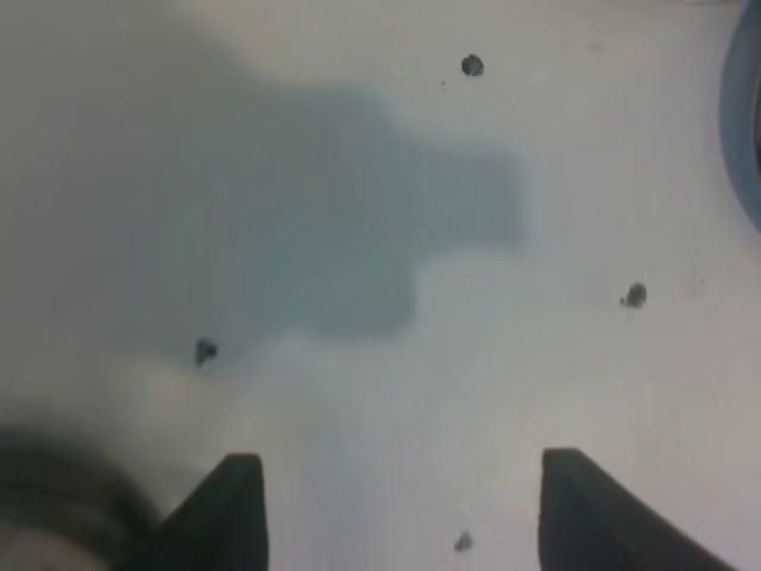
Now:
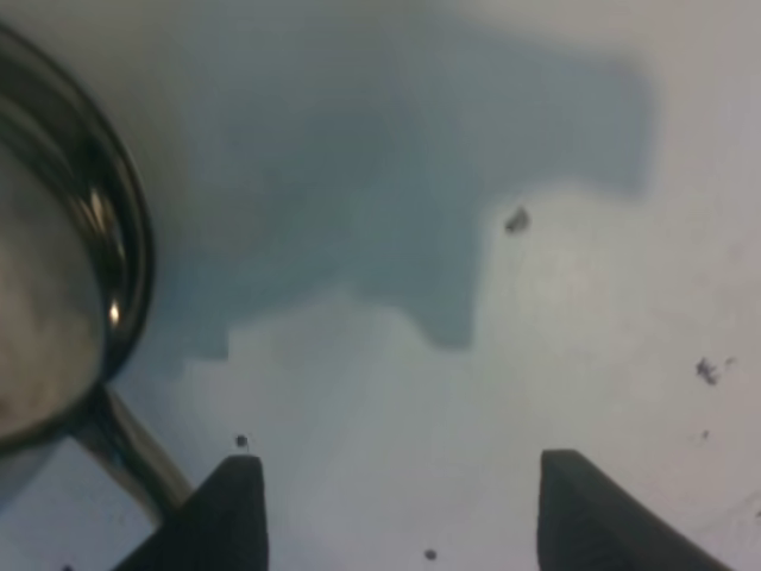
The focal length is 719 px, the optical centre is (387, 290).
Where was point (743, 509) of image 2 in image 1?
out of view
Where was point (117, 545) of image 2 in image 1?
out of view
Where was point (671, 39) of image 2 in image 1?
[556, 390]
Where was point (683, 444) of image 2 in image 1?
out of view
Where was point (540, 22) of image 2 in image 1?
[462, 384]
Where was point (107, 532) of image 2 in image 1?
out of view
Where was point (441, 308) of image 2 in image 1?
out of view
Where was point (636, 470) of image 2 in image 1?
out of view
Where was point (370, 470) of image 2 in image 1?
out of view
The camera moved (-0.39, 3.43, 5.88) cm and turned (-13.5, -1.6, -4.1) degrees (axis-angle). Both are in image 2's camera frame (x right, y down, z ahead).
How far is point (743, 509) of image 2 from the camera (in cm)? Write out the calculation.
Same point in image 1: out of view, so can't triangulate
Estimated depth: about 18.9 cm
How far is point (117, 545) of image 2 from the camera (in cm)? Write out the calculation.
Same point in image 1: out of view, so can't triangulate
Estimated depth: about 19.8 cm
